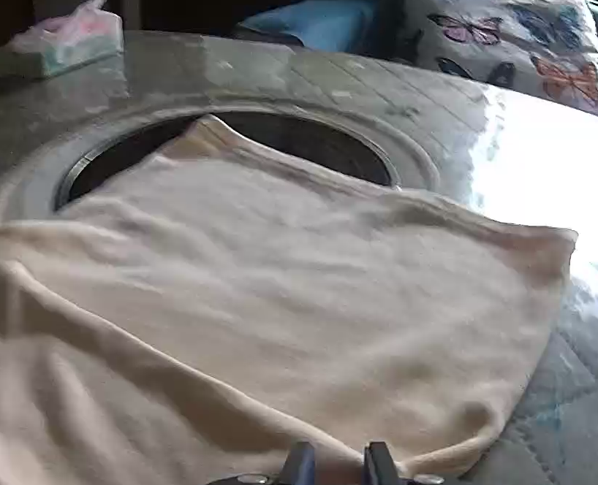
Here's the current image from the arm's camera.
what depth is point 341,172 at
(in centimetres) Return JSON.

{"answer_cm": 38.6}

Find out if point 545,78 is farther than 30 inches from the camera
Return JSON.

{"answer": true}

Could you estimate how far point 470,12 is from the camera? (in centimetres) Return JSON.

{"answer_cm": 148.8}

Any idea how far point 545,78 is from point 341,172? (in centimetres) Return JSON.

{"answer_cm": 127.5}

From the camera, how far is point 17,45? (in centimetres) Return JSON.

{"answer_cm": 57.0}

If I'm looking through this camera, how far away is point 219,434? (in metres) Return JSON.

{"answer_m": 0.187}

